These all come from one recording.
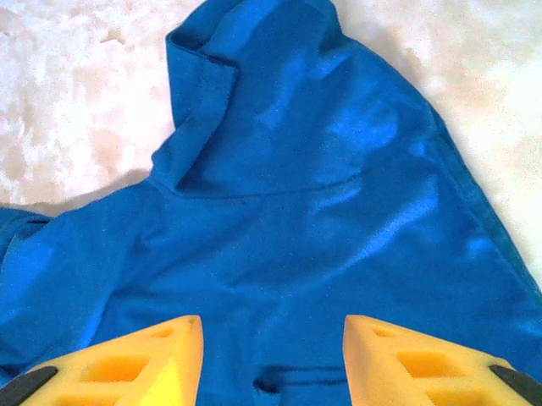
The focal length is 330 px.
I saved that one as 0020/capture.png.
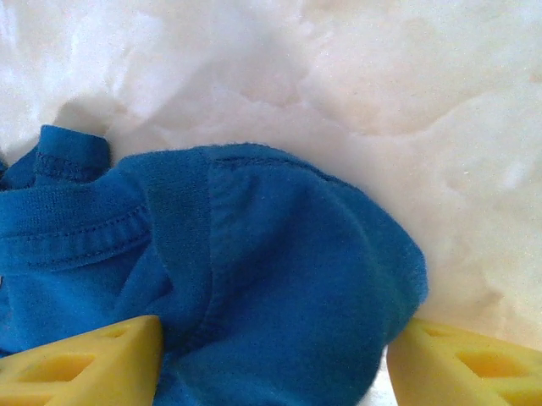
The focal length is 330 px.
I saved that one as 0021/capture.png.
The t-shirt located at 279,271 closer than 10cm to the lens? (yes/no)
Yes

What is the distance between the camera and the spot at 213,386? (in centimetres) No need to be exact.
Measured from the camera, the spot at 213,386 is 7cm away.

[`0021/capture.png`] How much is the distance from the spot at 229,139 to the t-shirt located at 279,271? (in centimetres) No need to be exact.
The real-world distance between the spot at 229,139 and the t-shirt located at 279,271 is approximately 4cm.

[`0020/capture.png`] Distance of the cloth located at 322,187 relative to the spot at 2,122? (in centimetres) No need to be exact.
Going straight from the spot at 2,122 to the cloth located at 322,187 covers 35cm.

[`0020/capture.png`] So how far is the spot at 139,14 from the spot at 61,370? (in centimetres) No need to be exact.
A straight line from the spot at 139,14 to the spot at 61,370 would be 29cm long.

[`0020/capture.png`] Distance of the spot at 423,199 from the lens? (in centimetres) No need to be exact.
From where the picture was taken, the spot at 423,199 is about 19cm away.

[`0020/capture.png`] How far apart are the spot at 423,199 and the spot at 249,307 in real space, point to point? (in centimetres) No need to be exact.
The 3D distance between the spot at 423,199 and the spot at 249,307 comes to 14cm.

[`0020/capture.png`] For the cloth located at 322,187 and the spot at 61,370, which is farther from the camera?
For the cloth located at 322,187 versus the spot at 61,370, the deeper object is the cloth located at 322,187.

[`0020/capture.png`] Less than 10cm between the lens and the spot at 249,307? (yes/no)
No

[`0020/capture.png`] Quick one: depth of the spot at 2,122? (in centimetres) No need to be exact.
The spot at 2,122 has a depth from the camera of 35cm.

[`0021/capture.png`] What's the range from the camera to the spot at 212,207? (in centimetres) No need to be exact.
The image puts the spot at 212,207 at a depth of 8cm.

